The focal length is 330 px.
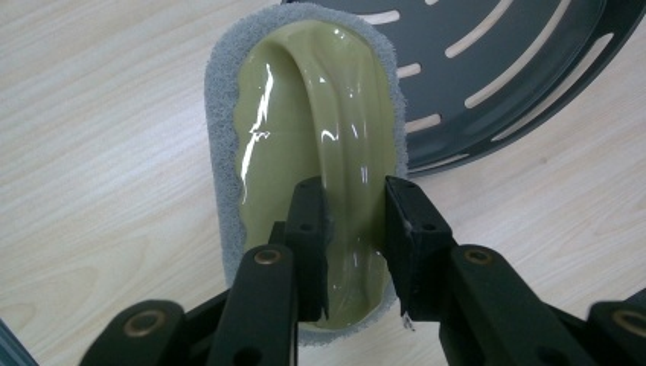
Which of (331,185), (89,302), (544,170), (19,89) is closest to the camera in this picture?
(331,185)

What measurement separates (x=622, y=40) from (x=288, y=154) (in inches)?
9.63

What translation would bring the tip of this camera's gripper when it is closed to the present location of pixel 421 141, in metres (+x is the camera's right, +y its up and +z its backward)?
(0.064, 0.039, -0.135)

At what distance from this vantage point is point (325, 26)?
4.09 inches

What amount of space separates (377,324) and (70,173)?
0.249m

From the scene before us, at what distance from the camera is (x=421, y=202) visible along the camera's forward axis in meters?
0.090

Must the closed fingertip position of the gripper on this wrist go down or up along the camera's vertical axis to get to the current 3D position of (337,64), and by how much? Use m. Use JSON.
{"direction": "up", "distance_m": 0.044}

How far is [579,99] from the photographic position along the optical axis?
10.27 inches

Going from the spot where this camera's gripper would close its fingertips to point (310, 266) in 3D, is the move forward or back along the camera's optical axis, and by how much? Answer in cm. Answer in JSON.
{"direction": "back", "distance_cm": 3.8}

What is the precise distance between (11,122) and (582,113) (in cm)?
41.5

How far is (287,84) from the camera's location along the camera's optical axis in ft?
0.387

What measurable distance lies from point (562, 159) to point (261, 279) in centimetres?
29.1

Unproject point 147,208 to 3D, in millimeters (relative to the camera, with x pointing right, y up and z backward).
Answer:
(-123, -17, -231)

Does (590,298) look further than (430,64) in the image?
Yes

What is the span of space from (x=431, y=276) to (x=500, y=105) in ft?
0.726

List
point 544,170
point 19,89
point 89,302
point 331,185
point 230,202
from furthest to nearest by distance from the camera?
point 544,170, point 89,302, point 19,89, point 230,202, point 331,185

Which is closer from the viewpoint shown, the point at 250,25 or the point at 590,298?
the point at 250,25

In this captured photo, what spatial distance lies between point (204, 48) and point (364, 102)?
0.547ft

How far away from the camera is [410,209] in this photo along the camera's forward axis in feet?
0.283

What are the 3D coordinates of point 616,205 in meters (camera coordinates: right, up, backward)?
(0.247, -0.018, -0.276)

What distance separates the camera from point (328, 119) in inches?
3.80

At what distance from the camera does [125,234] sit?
0.231 m

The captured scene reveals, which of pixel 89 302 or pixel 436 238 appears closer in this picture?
pixel 436 238

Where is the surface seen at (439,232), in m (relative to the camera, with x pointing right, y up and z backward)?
(0.027, -0.011, -0.076)

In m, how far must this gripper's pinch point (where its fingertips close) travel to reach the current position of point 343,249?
0.017

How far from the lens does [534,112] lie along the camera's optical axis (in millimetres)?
251

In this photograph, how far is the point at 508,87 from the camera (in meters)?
0.252
